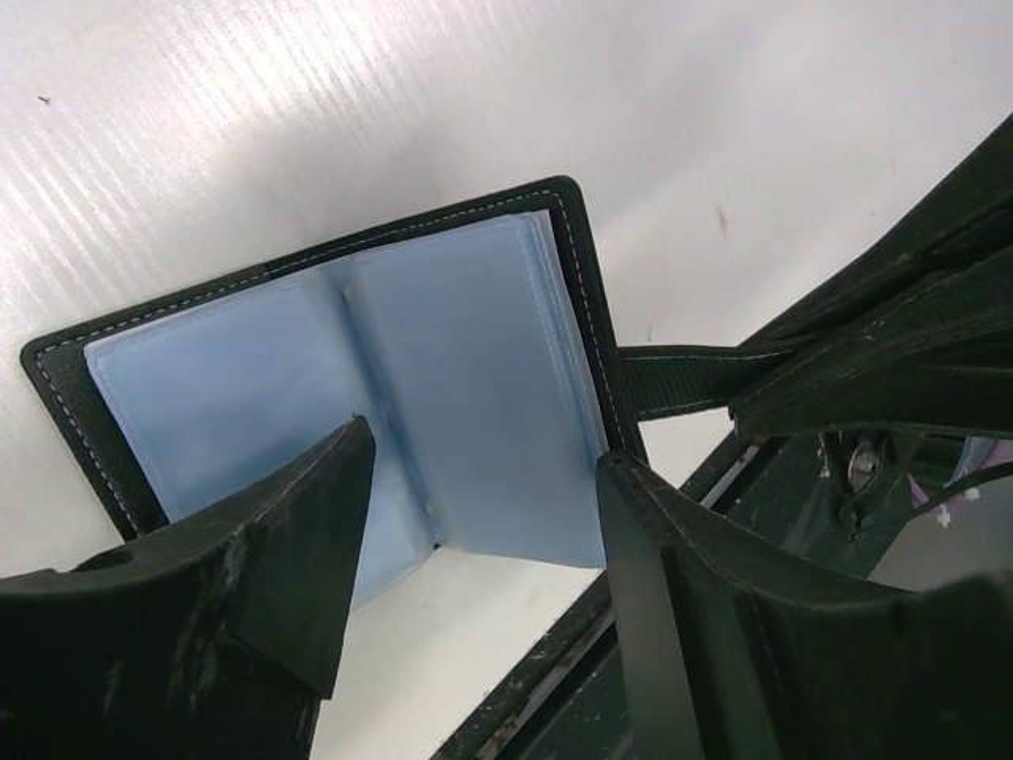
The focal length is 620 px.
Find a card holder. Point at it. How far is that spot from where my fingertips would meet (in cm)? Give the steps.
Where the fingertips would meet: at (484, 466), depth: about 14.9 cm
Card holder: at (455, 325), depth: about 15.4 cm
Forward = object depth - fingertip depth = 15.4 - 14.9 = 0.5 cm
Right of the fingertips: about -0.7 cm
Down from the fingertips: about -3.4 cm
Total distance = sqrt(forward^2 + right^2 + down^2) = sqrt(0.5^2 + (-0.7)^2 + (-3.4)^2) = 3.5 cm
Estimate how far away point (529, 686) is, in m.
0.252
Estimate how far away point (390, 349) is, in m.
0.169
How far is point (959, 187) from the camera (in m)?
0.102
